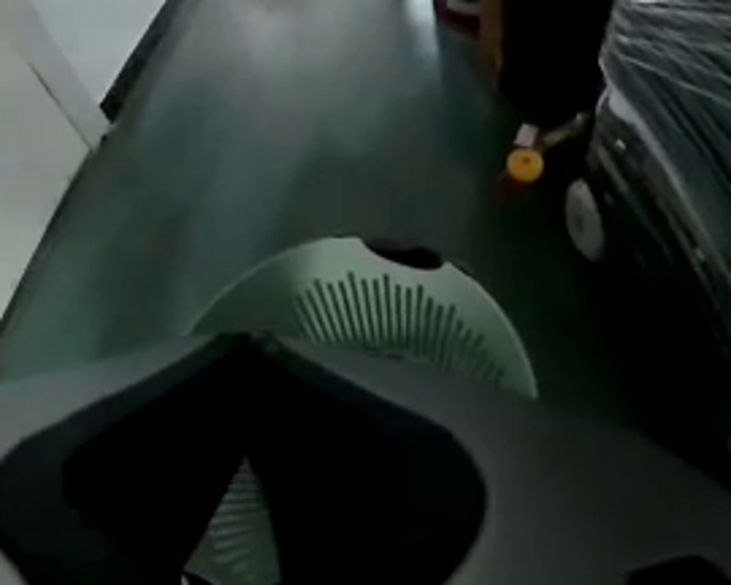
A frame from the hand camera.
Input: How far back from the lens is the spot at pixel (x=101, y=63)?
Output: 39.9 in, roughly.
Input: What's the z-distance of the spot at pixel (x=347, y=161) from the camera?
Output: Close to 34.7 in.
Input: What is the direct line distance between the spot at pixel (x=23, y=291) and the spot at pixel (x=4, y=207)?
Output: Somewhere around 8.5 in.
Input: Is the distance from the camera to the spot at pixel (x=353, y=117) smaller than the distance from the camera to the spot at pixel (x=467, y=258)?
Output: no
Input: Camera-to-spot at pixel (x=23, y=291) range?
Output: The depth is 31.7 in.
